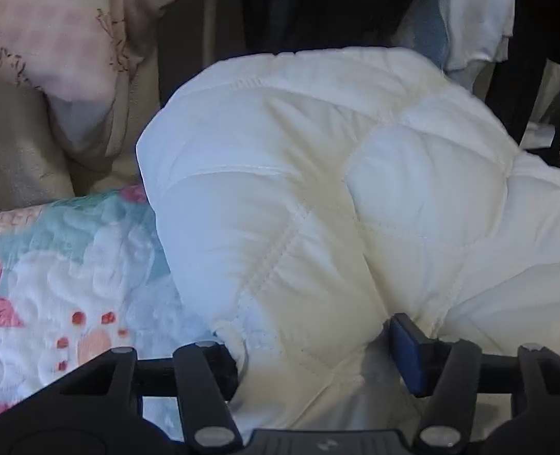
Of the white quilted puffer jacket near 372,206 and the floral bedspread near 11,288, which is a longer way from the camera?
=> floral bedspread
What is the depth value of point 0,277? Report lengths in metres. Just the number.
=> 0.209
At what distance from the camera does point 88,202 appear? Report lengths in metres. Just the number.
=> 0.273
How far into the scene is point 297,178, counting from the camera? Report lengths in metres. Just the number.
=> 0.152
Determine the distance from the white quilted puffer jacket near 372,206 to point 392,29. Report lengths in metres. Just the number.
=> 0.538
